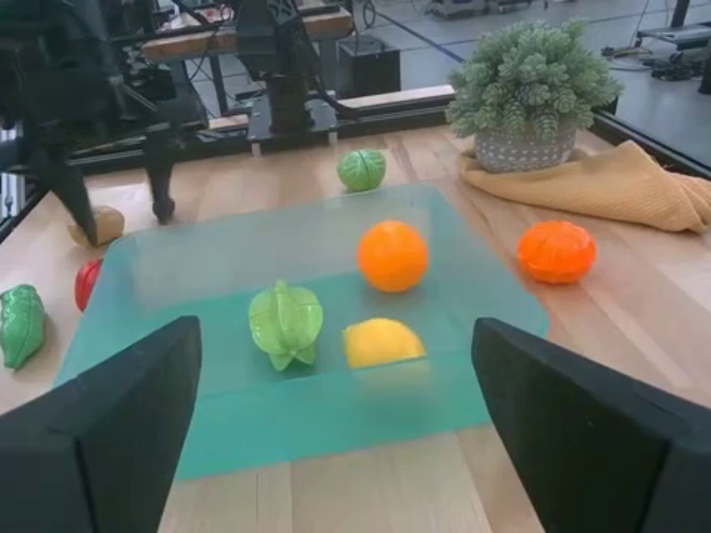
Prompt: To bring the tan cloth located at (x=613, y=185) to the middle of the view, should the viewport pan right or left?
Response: right

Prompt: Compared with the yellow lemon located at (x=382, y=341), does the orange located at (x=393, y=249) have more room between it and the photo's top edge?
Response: no

